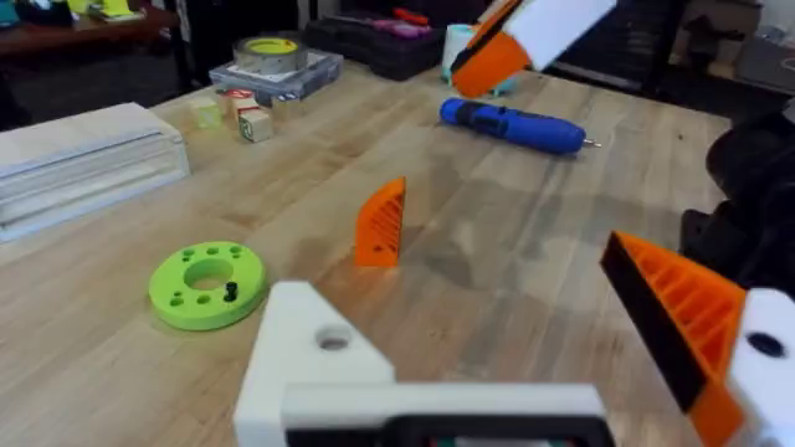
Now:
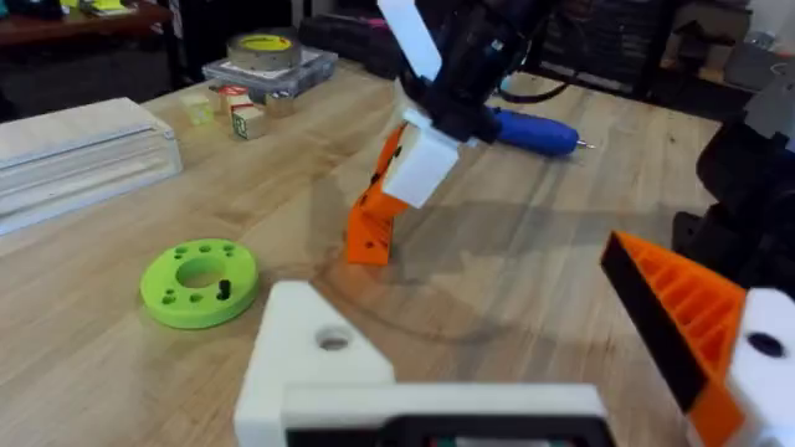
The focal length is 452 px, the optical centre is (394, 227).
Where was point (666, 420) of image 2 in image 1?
[675, 422]
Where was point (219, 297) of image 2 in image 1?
[226, 299]
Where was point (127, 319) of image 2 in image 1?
[135, 322]
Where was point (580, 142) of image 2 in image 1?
[587, 140]
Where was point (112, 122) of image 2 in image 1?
[120, 126]
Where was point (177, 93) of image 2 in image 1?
[184, 97]
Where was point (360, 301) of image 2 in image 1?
[366, 302]
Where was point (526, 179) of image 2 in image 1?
[531, 178]
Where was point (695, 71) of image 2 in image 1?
[704, 67]
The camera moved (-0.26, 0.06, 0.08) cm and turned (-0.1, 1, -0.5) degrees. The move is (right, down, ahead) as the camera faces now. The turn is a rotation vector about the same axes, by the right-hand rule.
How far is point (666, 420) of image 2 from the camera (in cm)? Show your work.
Match in image 1: (675, 422)
Lens distortion: small
Without the rotation = (675, 422) rotated by (0.1, -1, 0.5) degrees = (662, 421)
Shift in x = 662 - 666 = -4 px, too small to triangulate
Depth: about 32.3 cm
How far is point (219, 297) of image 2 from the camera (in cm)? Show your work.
Match in image 1: (226, 299)
Lens distortion: small
Without the rotation = (226, 299) rotated by (0.1, -1, 0.5) degrees = (216, 297)
Shift in x = 216 - 219 = -3 px, too small to triangulate
Depth: about 34.8 cm
